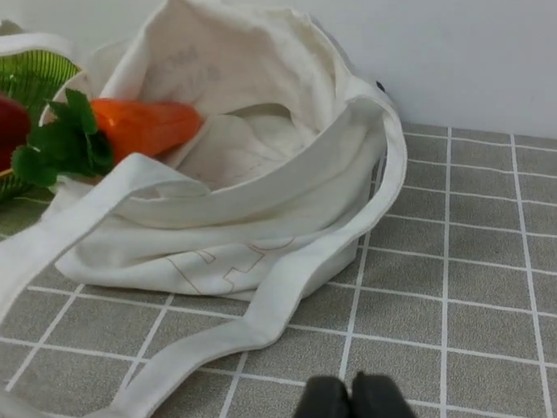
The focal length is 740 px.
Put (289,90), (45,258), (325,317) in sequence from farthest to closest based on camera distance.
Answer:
1. (289,90)
2. (325,317)
3. (45,258)

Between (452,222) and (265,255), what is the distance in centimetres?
13.9

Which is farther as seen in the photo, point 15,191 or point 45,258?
point 15,191

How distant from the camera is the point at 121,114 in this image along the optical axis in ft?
1.366

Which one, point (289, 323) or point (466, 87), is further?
point (466, 87)

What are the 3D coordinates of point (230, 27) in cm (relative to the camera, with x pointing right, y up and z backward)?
(-3.1, 11.9, -49.1)

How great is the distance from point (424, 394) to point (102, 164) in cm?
20.8

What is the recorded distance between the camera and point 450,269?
0.428m

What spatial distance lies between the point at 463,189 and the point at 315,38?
0.479 feet

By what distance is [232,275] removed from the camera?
15.53 inches

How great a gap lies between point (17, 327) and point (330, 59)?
0.235 meters

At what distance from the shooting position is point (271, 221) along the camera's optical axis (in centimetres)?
40.9

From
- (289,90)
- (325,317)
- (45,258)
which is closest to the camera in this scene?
(45,258)

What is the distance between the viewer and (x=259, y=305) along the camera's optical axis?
1.252 ft

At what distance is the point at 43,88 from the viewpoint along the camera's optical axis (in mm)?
537

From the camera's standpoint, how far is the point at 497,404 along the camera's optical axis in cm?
34.4

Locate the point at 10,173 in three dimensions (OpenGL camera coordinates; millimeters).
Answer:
(-153, 20, -431)

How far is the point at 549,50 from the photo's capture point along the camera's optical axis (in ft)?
1.752

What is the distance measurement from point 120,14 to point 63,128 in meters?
0.217

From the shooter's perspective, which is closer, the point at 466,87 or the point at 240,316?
the point at 240,316

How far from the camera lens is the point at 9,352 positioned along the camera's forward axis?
35.5cm

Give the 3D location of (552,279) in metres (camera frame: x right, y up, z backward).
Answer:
(0.161, -0.042, -0.427)

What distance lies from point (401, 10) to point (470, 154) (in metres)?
0.117
